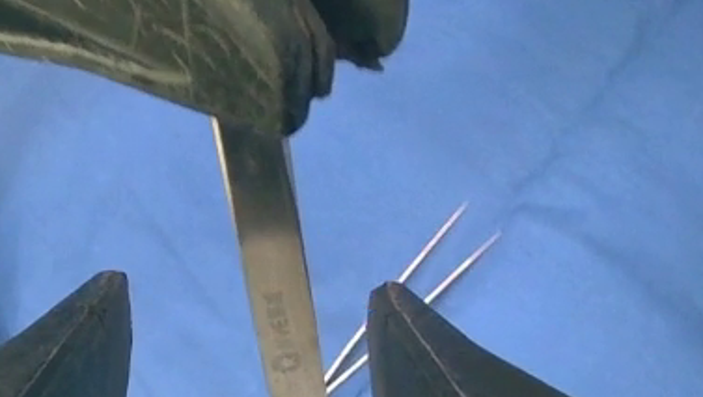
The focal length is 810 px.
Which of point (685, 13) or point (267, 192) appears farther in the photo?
point (685, 13)

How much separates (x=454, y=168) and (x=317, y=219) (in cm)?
7.1

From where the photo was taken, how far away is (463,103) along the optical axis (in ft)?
1.093

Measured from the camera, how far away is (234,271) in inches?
15.74

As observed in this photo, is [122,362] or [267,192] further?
[122,362]

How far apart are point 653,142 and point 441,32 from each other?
9.7 cm

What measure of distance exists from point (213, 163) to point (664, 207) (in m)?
0.217

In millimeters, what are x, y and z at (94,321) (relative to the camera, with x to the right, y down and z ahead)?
(-37, 18, 114)

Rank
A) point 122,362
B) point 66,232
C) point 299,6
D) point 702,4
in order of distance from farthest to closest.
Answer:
point 66,232 > point 702,4 > point 122,362 > point 299,6

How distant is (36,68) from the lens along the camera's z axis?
0.508m

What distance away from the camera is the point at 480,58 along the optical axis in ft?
1.082

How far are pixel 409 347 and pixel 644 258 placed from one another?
204 millimetres

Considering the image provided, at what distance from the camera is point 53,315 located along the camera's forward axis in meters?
0.116

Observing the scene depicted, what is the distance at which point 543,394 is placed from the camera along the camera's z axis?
0.094 meters

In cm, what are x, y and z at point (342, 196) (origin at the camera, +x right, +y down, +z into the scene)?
(-0.5, -0.1, 36.5)

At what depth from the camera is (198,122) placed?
421 mm

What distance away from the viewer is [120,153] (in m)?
0.456

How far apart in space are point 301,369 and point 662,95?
212 mm

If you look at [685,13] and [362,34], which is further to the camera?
[685,13]

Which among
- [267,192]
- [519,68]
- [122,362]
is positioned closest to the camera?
[267,192]

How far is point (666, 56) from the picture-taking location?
0.290 m

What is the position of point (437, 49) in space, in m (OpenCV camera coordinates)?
(0.034, -0.062, 0.341)

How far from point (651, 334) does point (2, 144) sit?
42.5 cm
